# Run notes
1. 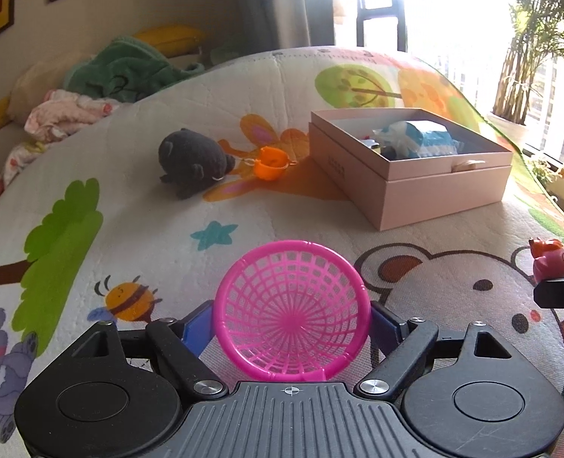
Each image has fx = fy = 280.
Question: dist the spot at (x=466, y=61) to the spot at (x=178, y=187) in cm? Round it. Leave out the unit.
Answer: 252

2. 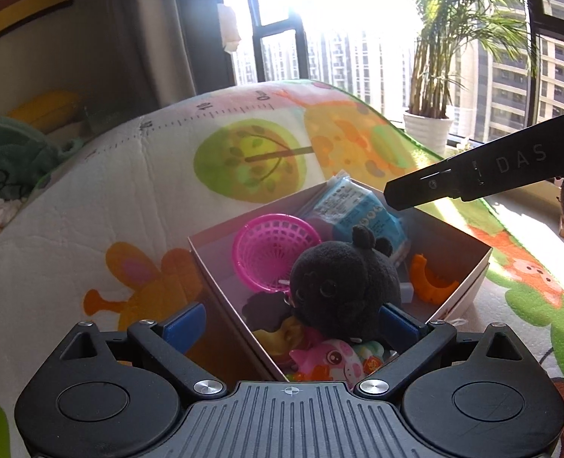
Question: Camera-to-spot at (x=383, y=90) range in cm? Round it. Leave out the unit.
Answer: 201

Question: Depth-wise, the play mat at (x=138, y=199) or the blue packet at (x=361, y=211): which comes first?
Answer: blue packet

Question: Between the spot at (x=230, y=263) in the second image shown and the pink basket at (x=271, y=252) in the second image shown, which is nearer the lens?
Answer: pink basket at (x=271, y=252) in the second image shown

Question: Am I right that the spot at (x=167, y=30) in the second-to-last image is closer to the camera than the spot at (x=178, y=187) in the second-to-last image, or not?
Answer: No.

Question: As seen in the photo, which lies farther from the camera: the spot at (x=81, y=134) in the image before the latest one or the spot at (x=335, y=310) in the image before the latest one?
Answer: spot at (x=81, y=134) in the image before the latest one

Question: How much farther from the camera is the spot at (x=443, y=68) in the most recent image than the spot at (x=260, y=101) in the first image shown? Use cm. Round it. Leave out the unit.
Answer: 80

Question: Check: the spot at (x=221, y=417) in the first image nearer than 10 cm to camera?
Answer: Yes.

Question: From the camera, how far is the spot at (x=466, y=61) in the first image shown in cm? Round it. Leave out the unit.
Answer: 167

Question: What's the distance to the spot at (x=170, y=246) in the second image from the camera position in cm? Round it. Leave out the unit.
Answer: 31

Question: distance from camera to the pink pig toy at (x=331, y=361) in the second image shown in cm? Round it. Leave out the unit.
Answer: 16

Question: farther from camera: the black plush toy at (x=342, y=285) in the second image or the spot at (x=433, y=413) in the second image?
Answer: black plush toy at (x=342, y=285) in the second image

